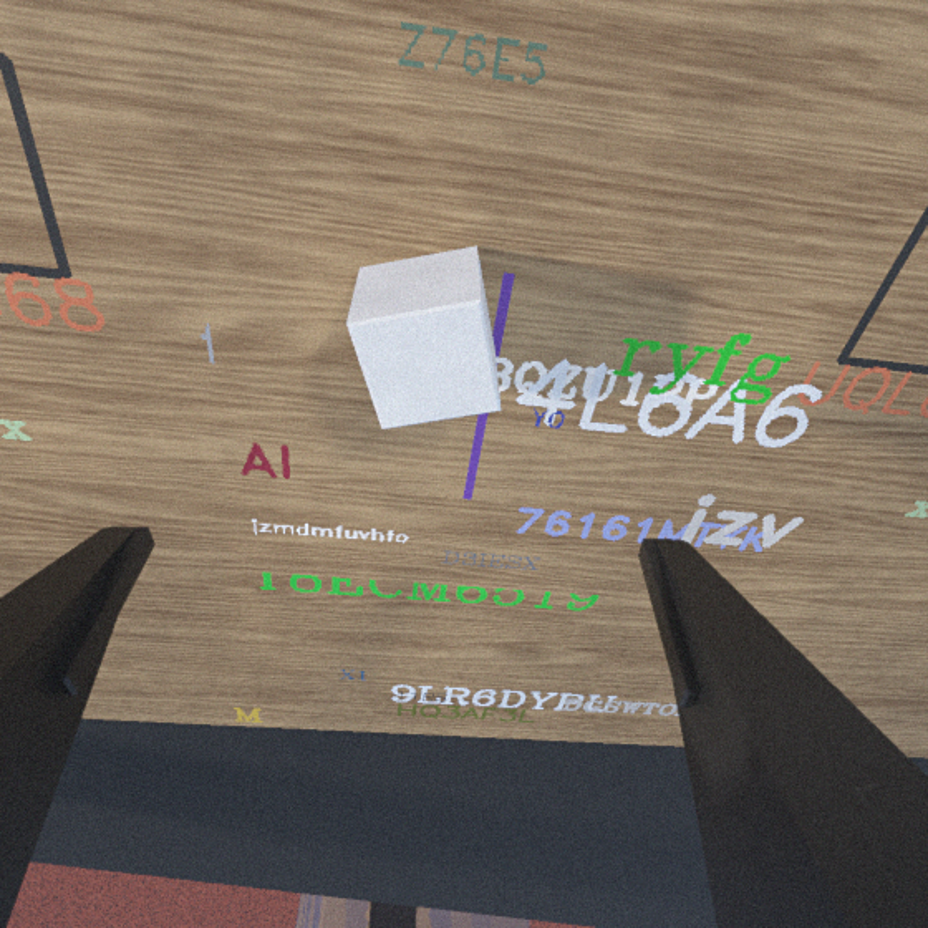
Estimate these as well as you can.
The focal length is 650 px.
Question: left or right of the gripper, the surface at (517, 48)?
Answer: Confirmed: right.

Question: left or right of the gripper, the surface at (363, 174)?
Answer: Confirmed: left.

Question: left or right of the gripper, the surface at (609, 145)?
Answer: Confirmed: right.

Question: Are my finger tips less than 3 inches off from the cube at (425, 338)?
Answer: yes

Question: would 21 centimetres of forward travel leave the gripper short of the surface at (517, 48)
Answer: no

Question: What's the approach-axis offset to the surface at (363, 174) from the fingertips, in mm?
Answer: Roughly 85 millimetres ahead of the tips.

